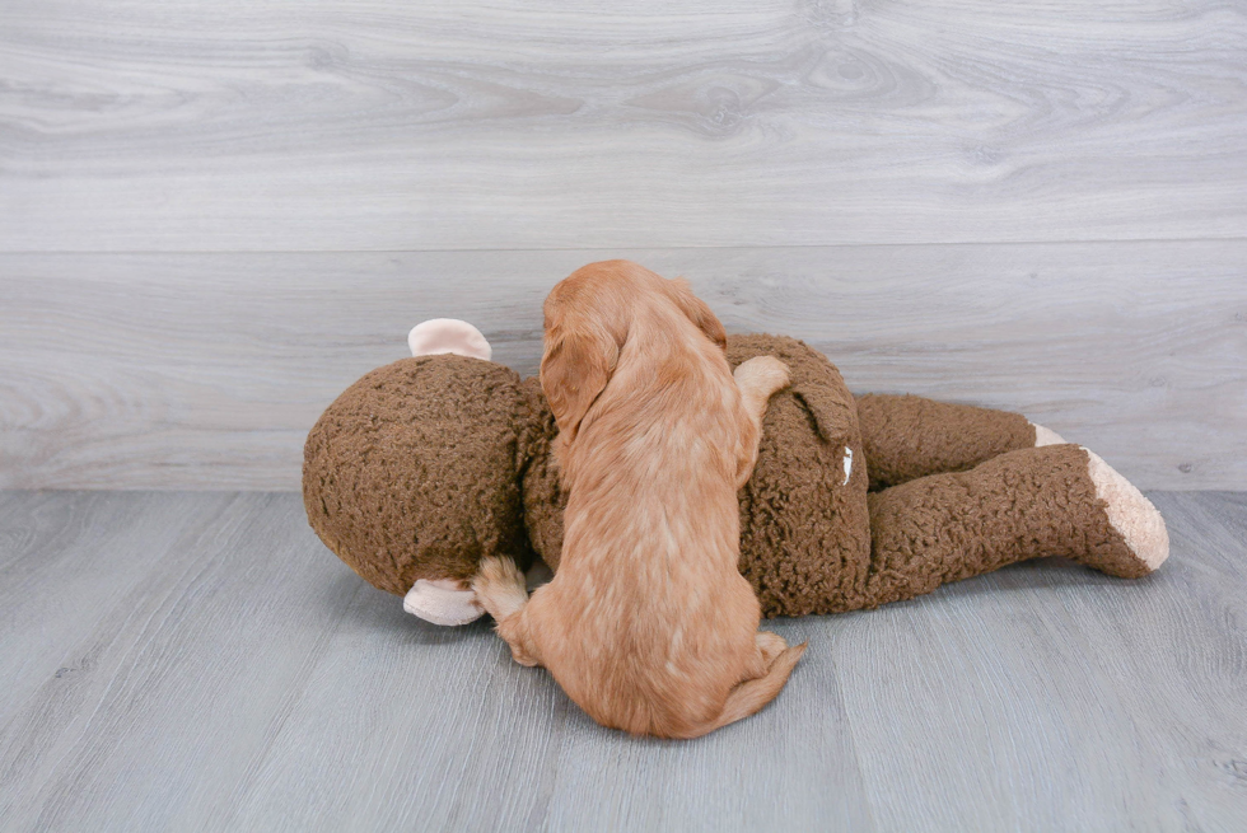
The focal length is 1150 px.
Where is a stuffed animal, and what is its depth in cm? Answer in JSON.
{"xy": [799, 504], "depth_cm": 74.7}
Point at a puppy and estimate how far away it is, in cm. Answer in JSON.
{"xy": [645, 513], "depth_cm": 66.1}
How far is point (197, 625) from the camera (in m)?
0.803
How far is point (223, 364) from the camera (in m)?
0.940
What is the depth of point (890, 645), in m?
0.750
